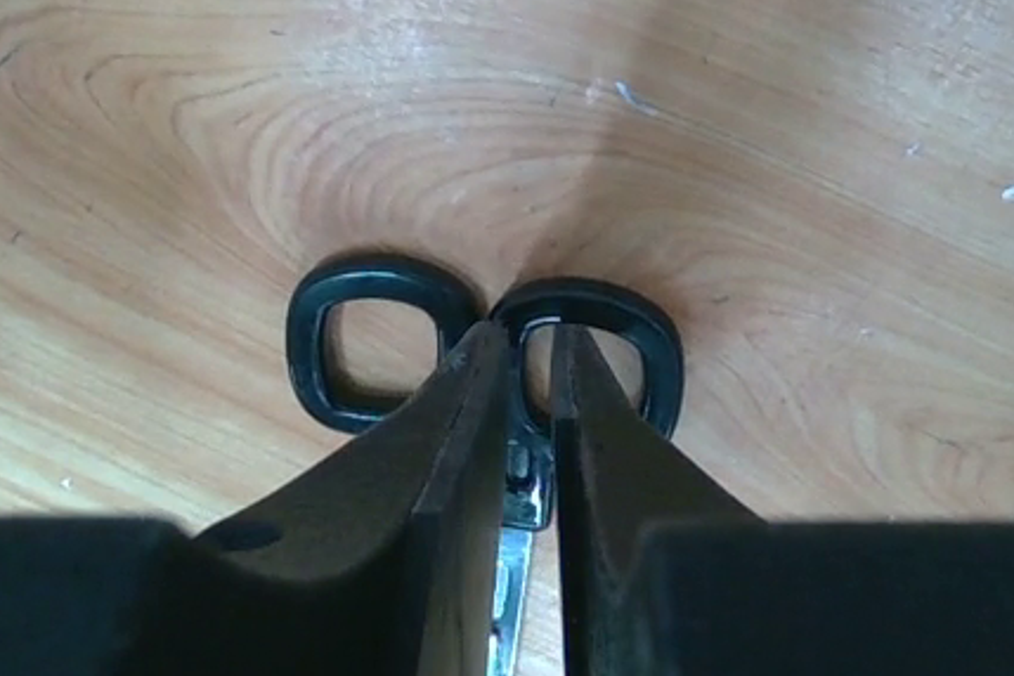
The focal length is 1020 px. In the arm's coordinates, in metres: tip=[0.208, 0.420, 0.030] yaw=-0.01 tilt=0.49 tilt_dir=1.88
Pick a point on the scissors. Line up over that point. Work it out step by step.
Scissors: at (400, 280)
Spot straight below the gripper: (536, 330)
Error right in the image ~ -0.021 m
Error up in the image ~ 0.006 m
Image right, in the arm's axes = (cos(yaw), sin(yaw)) = (cos(-0.01), sin(-0.01)) = (1.000, -0.010)
Image up, in the arm's axes = (-sin(yaw), cos(yaw)) = (0.010, 1.000)
Move = error right * image right + error up * image up = -0.021 * (1.000, -0.010) + 0.006 * (0.010, 1.000) = (-0.021, 0.006) m
Goal = tip + move = (0.208, 0.420) + (-0.021, 0.006) = (0.187, 0.426) m
Distance to move = sqrt((-0.021)**2 + 0.006**2) = 0.022 m
Lined up already (within 0.02 m)? 0.022 >= 0.02, so no
